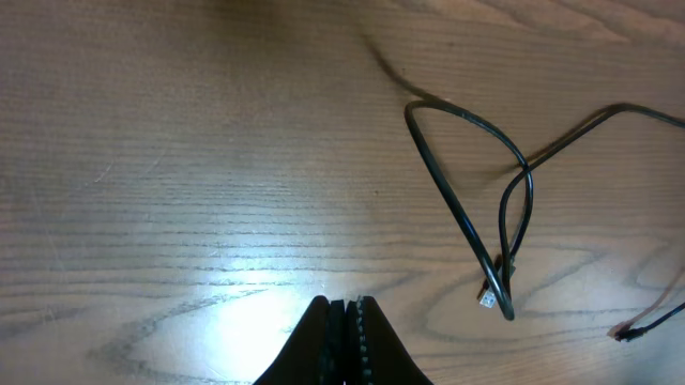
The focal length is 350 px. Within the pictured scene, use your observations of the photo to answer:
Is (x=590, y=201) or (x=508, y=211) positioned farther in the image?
(x=590, y=201)

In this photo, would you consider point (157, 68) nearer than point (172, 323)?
Yes

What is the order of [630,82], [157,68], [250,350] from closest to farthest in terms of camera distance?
[157,68] < [250,350] < [630,82]

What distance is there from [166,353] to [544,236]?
30.3 centimetres

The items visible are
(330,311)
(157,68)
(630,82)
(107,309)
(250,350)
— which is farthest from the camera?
(630,82)

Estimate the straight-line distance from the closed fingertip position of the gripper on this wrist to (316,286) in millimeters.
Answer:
151

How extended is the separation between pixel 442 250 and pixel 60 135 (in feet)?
0.82

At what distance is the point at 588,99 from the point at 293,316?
284 millimetres

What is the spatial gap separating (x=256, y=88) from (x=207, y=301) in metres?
0.14

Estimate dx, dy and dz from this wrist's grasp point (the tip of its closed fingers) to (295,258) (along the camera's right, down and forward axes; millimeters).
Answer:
(-32, 10, 138)

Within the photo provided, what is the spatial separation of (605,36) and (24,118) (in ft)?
1.26

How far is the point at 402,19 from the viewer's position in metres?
0.22

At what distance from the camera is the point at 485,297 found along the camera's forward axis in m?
0.29

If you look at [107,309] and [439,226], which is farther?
[439,226]

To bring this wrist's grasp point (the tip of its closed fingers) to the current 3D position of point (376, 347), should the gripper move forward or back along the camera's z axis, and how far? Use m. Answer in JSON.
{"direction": "back", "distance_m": 0.030}

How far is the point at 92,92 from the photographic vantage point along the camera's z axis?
178 millimetres

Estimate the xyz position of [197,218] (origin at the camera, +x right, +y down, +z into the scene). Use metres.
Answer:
(-0.089, 0.015, 0.208)

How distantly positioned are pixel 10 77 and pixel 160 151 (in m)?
0.07

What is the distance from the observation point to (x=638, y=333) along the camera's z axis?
1.211ft

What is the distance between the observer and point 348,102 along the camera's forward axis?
8.64 inches

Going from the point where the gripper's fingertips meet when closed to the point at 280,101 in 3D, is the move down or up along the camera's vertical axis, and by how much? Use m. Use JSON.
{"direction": "up", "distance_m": 0.089}

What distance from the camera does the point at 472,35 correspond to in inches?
9.21

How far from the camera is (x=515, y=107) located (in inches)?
10.14

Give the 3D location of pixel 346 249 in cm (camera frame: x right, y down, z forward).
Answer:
(0.0, 3.9, 24.3)

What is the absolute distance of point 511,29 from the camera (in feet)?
0.79

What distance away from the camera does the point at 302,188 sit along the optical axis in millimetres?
223

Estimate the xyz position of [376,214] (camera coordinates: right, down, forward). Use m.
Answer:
(0.021, 0.014, 0.243)
